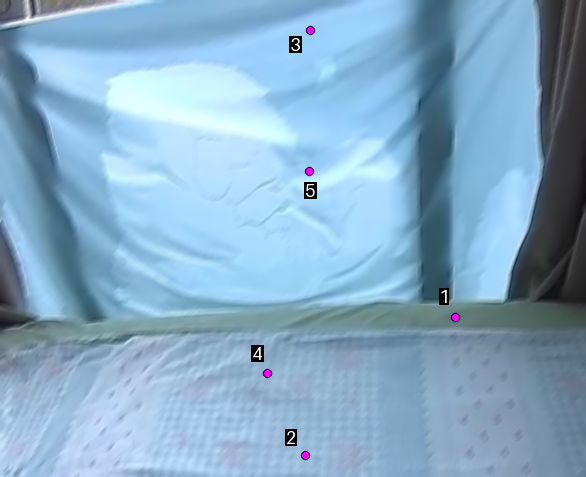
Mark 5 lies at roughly 117.4 centimetres from the camera.
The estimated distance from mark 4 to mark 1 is 33.9 centimetres.
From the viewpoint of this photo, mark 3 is 101.6 centimetres away.
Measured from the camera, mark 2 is 71.8 centimetres away.
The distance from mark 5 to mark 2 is 63.3 centimetres.
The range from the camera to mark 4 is 87.8 centimetres.
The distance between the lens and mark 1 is 91.6 centimetres.
